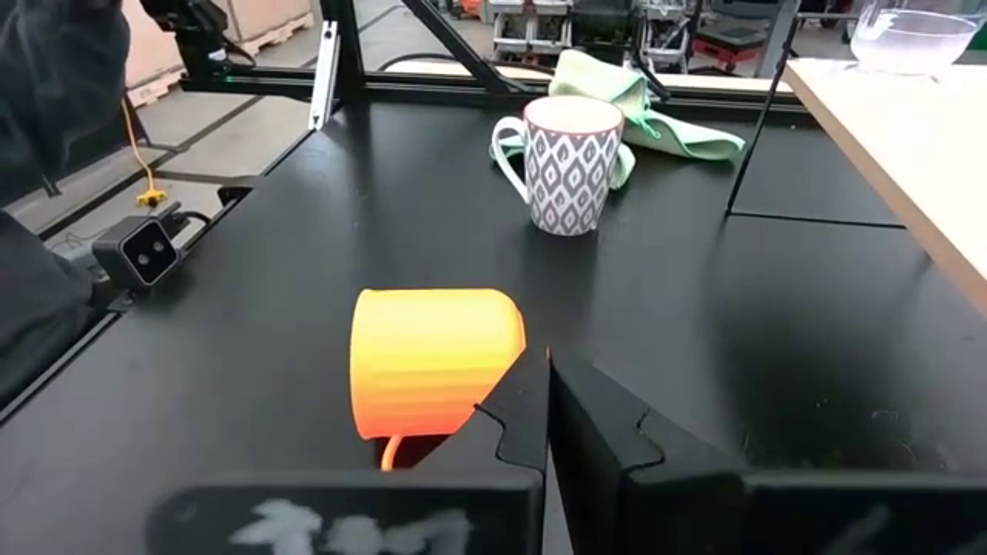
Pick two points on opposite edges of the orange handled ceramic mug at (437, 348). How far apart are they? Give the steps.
Real size ≈ 7.8 cm
Edge pixels: (437, 290), (437, 433)
Size in the image = 433 - 290 = 143 px
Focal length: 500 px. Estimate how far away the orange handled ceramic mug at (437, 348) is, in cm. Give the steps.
Distance = focal length * real size / size in the image = 500 * 7.8 / 143 = 27.3 cm
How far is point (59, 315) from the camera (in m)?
0.419
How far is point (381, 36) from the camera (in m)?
3.442
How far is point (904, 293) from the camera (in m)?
0.405
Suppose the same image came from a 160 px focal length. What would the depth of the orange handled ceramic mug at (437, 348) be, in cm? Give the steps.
Distance = focal length * real size / size in the image = 160 * 7.8 / 143 = 8.7 cm
